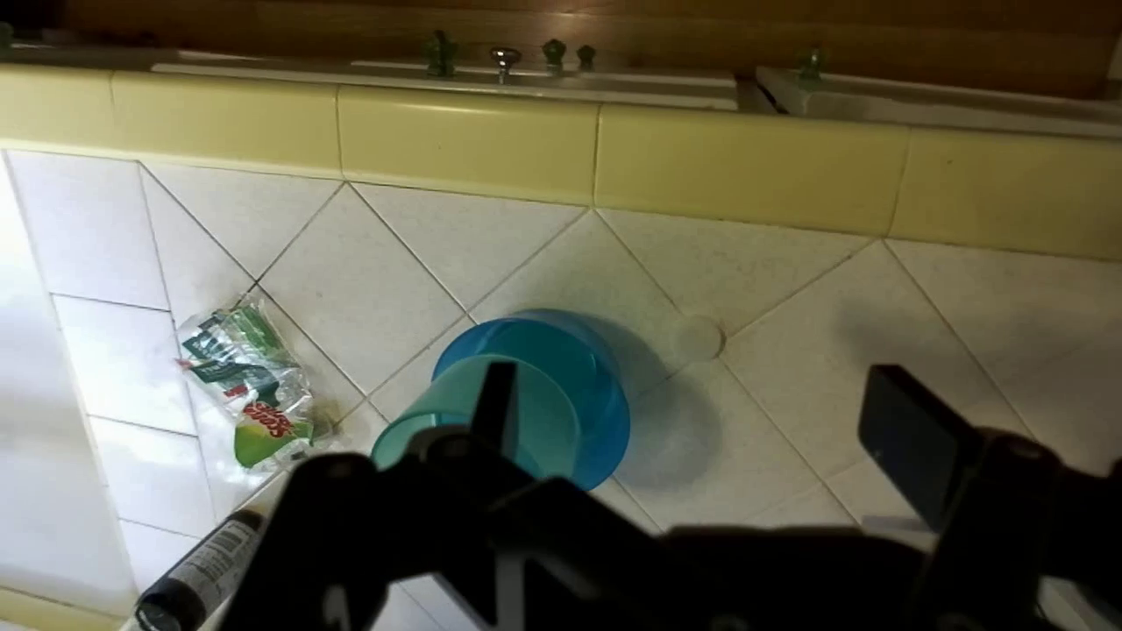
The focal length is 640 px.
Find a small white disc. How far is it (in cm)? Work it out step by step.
Position in the image: (699, 338)
Endpoints: (675, 338), (725, 338)
Size in pixels = 725 - 675 = 50 px
True size ~ 2.9 cm
Depth = focal length * true size / size in pixels = 640 * 2.9 / 50 = 37.1 cm
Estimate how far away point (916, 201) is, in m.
0.323
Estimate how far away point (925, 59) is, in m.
1.093
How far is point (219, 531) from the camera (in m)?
0.513
